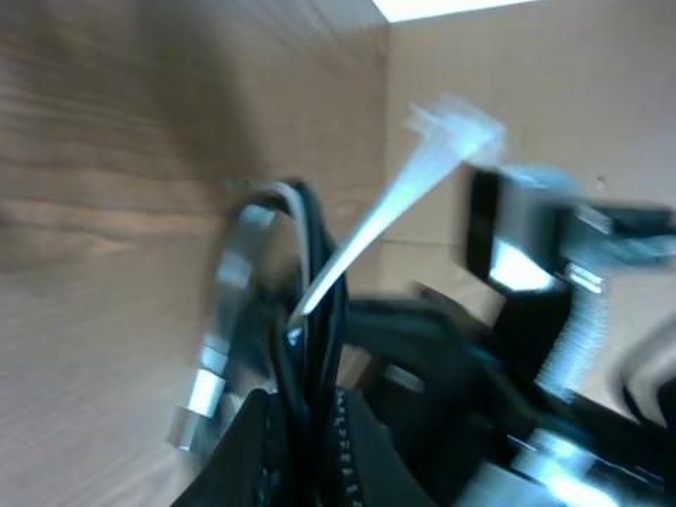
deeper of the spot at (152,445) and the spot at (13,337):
The spot at (152,445).
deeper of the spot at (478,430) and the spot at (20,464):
The spot at (20,464).
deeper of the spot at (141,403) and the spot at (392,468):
The spot at (141,403).
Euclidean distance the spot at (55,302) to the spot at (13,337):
2.9 cm.
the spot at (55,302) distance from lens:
24.9 cm.
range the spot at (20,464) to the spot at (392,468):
26.2 cm.
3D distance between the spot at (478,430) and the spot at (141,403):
25.5 cm.
